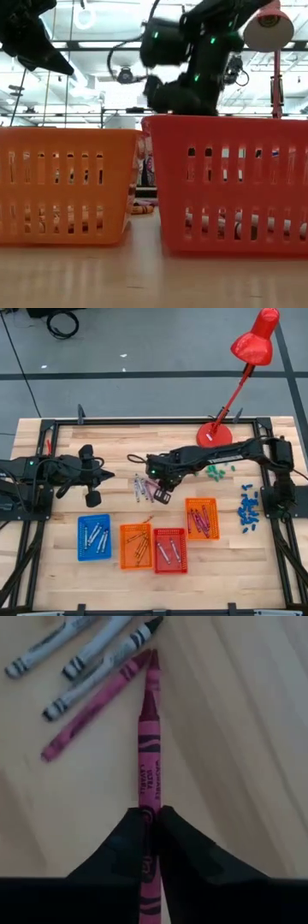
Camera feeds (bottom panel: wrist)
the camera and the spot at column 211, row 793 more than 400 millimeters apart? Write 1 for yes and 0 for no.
0
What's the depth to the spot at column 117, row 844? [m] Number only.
0.072
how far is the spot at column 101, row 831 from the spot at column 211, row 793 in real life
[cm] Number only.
7.2
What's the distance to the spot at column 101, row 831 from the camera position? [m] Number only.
0.174
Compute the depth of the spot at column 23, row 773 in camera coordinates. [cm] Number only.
16.8
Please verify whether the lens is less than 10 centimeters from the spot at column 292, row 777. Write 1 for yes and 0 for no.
0
